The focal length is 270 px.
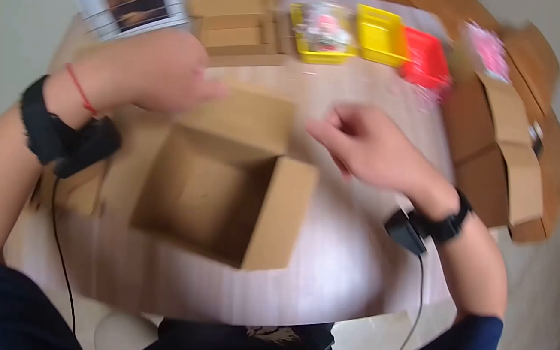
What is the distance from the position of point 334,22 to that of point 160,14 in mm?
403

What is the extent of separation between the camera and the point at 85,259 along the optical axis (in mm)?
396

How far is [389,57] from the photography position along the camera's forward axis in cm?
54.3

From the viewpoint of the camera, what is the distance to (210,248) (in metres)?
0.423

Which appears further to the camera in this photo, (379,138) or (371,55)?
(371,55)

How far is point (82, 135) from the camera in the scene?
0.168 metres

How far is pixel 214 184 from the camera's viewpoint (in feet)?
1.454

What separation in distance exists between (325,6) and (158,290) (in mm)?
625

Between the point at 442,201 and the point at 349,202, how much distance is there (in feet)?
0.830

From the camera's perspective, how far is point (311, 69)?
20.87 inches

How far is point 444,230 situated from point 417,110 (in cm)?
39.8

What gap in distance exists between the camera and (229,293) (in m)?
0.416

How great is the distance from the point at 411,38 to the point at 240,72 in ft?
1.487

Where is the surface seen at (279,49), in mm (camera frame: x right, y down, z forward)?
(4, -263, 515)

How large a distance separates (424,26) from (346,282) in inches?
29.83

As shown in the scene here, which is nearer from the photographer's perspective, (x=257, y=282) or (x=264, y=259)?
(x=264, y=259)

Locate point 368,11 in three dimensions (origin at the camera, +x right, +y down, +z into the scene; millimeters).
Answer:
(238, -406, 554)

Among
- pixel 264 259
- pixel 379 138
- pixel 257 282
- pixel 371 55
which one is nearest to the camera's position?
pixel 379 138

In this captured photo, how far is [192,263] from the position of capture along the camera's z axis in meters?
0.416

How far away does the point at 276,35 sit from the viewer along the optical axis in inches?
20.19

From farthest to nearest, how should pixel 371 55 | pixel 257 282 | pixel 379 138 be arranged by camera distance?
pixel 371 55
pixel 257 282
pixel 379 138

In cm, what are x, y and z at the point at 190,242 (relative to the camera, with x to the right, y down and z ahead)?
(-14.8, 11.6, 42.1)
